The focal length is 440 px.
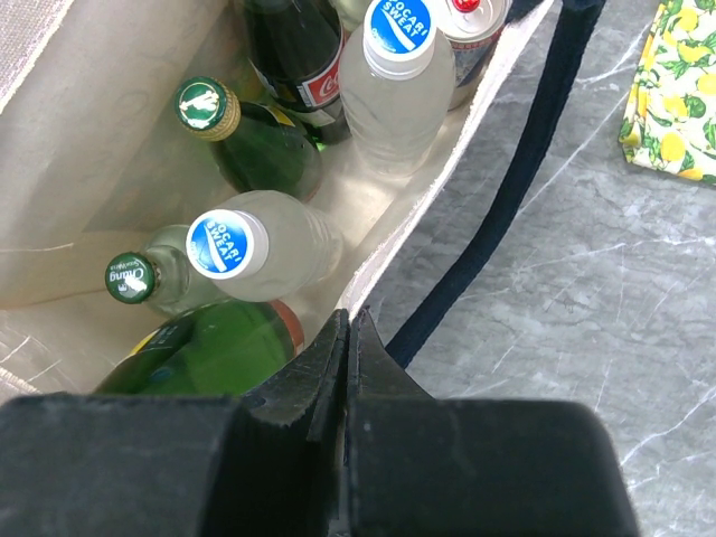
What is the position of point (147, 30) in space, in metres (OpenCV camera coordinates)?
(-0.095, -0.101, 0.188)

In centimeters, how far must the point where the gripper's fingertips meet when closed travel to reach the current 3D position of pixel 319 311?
20.7

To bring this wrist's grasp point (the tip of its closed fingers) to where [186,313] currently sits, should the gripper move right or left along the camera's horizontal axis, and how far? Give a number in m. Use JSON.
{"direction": "left", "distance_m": 0.082}

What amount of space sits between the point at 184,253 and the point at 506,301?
264mm

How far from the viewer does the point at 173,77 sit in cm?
22.4

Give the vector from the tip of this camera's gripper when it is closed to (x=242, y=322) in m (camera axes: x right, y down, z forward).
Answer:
(-0.058, 0.011, 0.073)

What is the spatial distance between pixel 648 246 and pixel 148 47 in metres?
0.39

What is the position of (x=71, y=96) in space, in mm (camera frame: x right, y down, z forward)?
(-118, -67, 173)

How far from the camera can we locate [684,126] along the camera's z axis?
0.35 meters

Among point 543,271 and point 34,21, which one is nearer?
point 34,21

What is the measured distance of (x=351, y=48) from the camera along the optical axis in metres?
0.22

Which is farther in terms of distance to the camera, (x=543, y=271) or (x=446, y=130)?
(x=543, y=271)

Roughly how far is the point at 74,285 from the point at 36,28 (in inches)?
5.35

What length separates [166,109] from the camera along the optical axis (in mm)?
234

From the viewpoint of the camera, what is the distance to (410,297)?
38.9 cm

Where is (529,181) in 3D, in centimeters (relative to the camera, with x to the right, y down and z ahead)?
(13.9, -7.1, 37.6)

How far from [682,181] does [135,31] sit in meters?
0.41

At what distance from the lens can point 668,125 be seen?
0.35 meters

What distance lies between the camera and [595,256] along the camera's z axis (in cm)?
37.8

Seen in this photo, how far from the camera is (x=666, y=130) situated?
13.78 inches

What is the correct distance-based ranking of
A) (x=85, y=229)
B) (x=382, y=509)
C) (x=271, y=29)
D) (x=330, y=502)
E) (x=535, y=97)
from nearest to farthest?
(x=382, y=509), (x=330, y=502), (x=271, y=29), (x=85, y=229), (x=535, y=97)

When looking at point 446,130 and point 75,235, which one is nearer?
point 75,235

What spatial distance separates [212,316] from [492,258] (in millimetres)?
253

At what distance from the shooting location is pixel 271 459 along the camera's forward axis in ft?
0.15

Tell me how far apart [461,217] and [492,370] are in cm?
13.8

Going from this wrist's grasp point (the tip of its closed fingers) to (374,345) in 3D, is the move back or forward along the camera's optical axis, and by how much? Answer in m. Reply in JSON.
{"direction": "back", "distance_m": 0.041}

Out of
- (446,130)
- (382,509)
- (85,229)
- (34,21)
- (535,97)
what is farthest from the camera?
(535,97)
